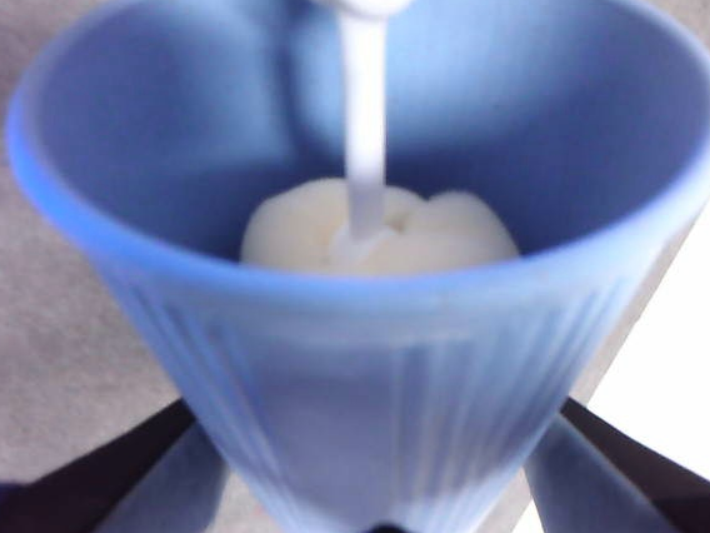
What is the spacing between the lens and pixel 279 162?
4.41 inches

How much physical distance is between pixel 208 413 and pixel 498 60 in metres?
0.07

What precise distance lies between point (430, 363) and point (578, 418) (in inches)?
2.42

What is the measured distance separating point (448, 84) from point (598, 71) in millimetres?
28

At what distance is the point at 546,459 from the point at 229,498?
0.740 ft

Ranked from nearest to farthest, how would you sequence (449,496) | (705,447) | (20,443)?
(449,496), (20,443), (705,447)

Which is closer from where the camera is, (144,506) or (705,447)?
(144,506)

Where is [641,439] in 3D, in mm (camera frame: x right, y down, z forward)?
(346, 209, 667)

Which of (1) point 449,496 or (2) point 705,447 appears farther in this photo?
(2) point 705,447

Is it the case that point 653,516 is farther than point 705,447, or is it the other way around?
point 705,447

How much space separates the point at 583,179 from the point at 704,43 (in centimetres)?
37.8

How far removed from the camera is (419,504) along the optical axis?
8.1 cm

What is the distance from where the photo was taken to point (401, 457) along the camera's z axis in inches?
2.74

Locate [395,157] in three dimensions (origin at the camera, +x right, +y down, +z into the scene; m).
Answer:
(0.008, -0.023, 0.117)

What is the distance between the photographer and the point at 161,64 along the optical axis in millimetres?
87

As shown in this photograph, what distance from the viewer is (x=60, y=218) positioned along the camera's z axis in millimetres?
56

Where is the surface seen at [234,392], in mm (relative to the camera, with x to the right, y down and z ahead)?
(-14, 15, 66)

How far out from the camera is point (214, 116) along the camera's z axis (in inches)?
3.85

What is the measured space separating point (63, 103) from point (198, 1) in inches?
1.12

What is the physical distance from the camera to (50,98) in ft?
0.22

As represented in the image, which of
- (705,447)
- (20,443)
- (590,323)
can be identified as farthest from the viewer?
(705,447)

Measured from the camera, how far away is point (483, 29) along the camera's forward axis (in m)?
0.09

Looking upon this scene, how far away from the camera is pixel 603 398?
27.67 inches
